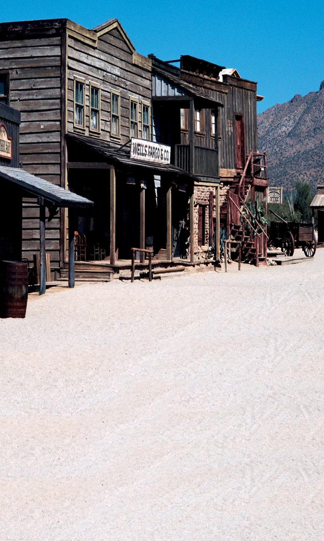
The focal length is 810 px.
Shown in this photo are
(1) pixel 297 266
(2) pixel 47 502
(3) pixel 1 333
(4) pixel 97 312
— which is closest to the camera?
(2) pixel 47 502

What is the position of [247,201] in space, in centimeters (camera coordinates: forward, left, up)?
(3359, -357, 288)

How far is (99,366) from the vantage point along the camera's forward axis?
11221mm

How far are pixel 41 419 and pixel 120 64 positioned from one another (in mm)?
18278

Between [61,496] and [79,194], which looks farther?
[79,194]

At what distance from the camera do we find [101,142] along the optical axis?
916 inches

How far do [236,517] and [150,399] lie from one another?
3.65 metres

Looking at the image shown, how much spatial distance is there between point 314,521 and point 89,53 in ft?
63.5

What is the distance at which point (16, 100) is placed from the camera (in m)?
22.0

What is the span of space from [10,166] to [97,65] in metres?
5.20

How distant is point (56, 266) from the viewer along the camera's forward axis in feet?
71.9

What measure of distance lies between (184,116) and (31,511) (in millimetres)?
24735

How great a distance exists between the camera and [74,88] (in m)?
22.2

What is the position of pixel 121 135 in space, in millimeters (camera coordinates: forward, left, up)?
(25226, 1277, 4219)

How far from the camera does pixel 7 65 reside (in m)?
22.2

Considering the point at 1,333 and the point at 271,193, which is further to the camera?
the point at 271,193

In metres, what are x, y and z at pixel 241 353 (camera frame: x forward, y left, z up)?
(12.07, -1.19, -1.23)

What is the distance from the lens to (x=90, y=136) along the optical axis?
23.1 m

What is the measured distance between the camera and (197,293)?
18361 mm

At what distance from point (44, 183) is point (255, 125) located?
19.0 m

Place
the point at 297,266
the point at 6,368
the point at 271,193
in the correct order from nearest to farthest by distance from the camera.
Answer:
1. the point at 6,368
2. the point at 297,266
3. the point at 271,193

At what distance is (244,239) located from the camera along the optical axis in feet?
101

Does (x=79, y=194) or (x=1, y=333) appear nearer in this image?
(x=1, y=333)
